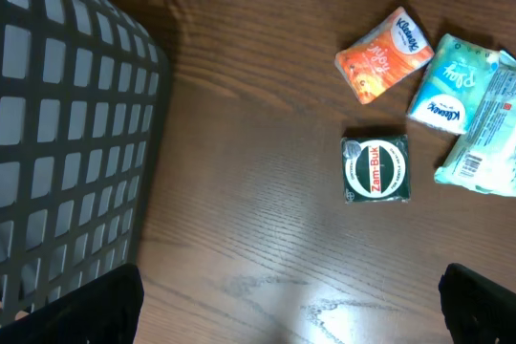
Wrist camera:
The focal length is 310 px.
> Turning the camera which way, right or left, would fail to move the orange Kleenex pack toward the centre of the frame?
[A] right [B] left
B
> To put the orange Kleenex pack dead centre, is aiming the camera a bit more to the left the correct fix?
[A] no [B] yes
A
